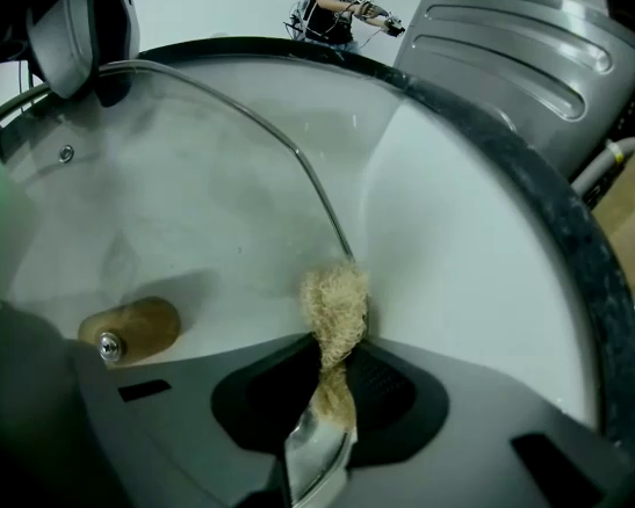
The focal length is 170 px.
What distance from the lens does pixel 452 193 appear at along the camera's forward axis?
0.07m

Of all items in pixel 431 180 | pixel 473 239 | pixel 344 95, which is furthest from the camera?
pixel 344 95

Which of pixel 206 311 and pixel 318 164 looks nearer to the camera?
pixel 206 311

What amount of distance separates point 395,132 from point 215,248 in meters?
0.17

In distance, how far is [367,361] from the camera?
0.262 feet

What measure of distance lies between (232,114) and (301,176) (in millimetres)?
77

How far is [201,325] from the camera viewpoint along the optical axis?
0.11 m

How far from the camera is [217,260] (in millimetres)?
122

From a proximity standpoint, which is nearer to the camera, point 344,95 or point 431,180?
point 431,180

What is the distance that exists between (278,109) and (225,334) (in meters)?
0.17

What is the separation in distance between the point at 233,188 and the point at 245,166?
0.065 feet

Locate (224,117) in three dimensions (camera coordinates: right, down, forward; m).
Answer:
(-0.076, -0.107, 0.111)

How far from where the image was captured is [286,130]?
124 mm

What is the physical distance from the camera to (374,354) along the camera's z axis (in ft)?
0.25

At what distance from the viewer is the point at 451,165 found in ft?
0.24

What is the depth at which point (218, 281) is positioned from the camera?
0.393ft

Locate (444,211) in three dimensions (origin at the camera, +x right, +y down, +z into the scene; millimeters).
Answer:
(69, -23, 81)
